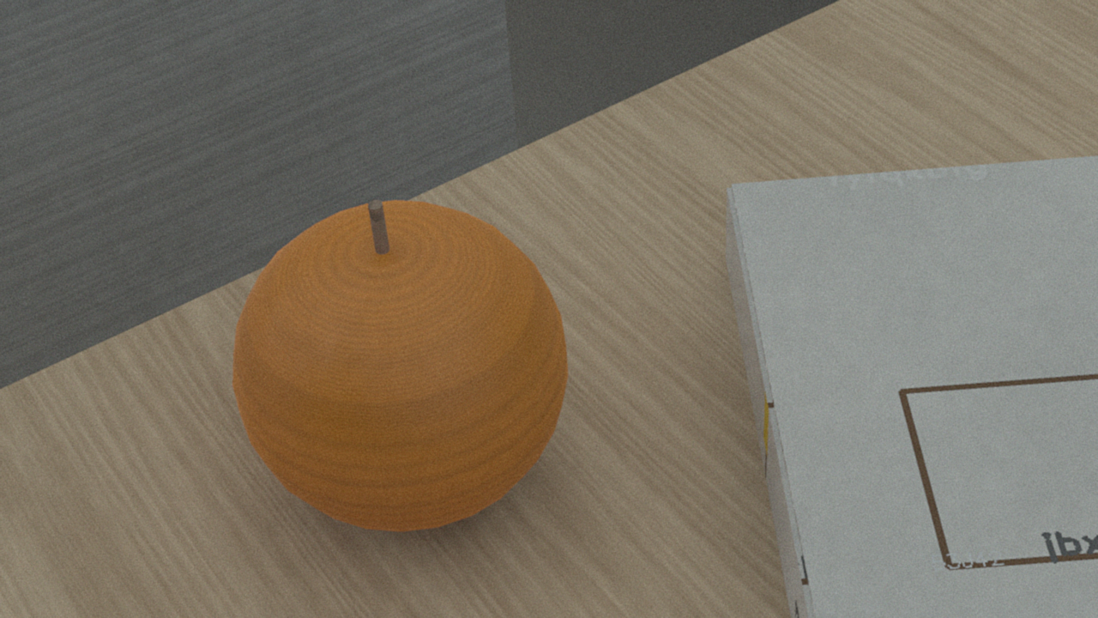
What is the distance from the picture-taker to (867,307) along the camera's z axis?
0.34 meters

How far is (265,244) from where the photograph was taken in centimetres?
78.1

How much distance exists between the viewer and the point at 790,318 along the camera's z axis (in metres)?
0.34

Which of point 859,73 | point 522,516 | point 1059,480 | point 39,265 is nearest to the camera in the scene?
point 1059,480

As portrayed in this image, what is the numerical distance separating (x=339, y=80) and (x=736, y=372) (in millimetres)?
427

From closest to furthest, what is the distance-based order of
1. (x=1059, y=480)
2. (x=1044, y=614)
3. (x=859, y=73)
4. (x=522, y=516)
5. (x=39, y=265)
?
(x=1044, y=614), (x=1059, y=480), (x=522, y=516), (x=859, y=73), (x=39, y=265)

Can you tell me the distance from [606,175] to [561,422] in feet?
0.25

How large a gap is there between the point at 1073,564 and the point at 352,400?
122 millimetres

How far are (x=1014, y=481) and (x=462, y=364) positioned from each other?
9.7 centimetres

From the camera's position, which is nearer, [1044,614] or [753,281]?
[1044,614]

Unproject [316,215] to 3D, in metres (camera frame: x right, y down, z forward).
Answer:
(-0.103, -0.041, 0.789)

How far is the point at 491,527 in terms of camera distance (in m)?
0.34

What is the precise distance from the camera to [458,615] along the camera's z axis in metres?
0.32

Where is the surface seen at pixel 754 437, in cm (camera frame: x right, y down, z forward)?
(4.0, 2.5, 34.8)

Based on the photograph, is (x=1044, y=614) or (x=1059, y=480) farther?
(x=1059, y=480)

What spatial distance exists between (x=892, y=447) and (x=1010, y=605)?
3.8 centimetres

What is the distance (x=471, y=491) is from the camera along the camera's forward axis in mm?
311

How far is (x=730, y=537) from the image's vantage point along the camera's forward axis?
33.0 cm

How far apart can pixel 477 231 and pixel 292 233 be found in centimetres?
48.0

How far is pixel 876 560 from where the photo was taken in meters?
0.30

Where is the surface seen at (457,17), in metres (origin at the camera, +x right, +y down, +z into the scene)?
(-0.039, -0.126, 0.772)

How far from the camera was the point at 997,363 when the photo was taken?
1.080 ft
